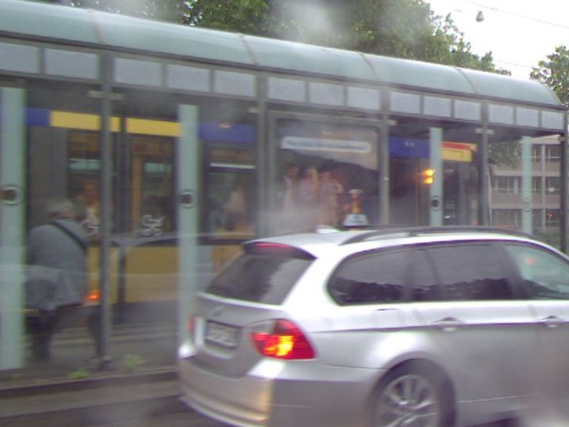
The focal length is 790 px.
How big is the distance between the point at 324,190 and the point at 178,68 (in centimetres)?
175

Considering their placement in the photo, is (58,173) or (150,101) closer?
(150,101)

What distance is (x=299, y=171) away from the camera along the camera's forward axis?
7.76 meters

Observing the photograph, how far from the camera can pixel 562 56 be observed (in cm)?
5105

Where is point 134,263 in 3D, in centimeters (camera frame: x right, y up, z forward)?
(-173, -56, 994)

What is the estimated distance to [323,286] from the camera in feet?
15.6

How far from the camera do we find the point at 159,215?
10.3m

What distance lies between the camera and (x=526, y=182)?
9.08m

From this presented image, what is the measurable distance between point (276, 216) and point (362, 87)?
1.62 m

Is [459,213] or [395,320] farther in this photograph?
[459,213]

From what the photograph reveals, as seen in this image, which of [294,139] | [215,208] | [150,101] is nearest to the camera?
[294,139]

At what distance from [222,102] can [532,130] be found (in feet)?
13.0

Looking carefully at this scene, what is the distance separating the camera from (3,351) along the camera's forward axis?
657cm

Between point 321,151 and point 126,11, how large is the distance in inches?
81.8

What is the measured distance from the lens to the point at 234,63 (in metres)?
7.46

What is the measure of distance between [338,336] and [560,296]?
1.90 m

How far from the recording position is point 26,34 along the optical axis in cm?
663

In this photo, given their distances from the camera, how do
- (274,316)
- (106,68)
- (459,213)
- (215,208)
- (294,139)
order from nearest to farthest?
(274,316) < (106,68) < (294,139) < (215,208) < (459,213)

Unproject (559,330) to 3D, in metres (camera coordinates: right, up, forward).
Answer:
(1.98, -0.82, 5.46)

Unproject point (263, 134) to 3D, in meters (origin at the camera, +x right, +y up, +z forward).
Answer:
(-0.18, 0.71, 7.50)

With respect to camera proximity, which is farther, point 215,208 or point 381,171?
point 215,208

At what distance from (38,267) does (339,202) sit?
9.04 ft

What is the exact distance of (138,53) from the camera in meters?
7.03
